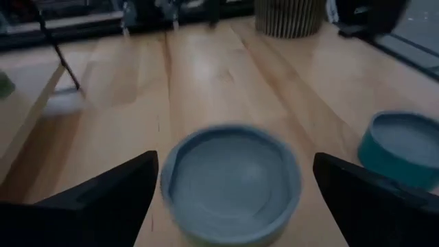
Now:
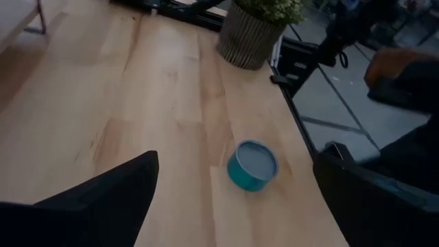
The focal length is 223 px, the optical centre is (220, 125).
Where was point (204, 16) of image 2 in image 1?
[228, 5]
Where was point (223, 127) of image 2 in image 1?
[321, 112]
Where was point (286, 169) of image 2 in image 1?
out of view
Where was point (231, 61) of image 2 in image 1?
[282, 35]
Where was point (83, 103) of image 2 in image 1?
[138, 146]
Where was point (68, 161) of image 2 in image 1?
[145, 232]
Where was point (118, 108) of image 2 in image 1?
[180, 137]
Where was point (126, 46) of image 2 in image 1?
[162, 67]
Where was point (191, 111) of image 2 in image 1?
[268, 107]
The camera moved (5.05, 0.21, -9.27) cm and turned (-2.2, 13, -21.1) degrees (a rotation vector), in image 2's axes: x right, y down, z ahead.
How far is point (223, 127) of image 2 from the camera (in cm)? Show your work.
In image 1: (321, 112)
Lens distortion: small
With the camera's turn undone = (321, 112) rotated by (2.2, -13, 21.1) degrees = (265, 131)
Parallax in x = 265 − 223 = 42 px
Pixels from centre = 265 − 220 = 45 px
Depth = (focal length × move right − pixels from centre × move ahead) / parallax = (223 × 5.05 − 45 × (-9.27)) / 42 = (1126.15 − (-417.15)) / 42 = 1543.3 / 42 = 36.7 cm
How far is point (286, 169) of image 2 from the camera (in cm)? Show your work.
In image 1: out of view, so can't triangulate
Estimated depth ≈ 34.7 cm
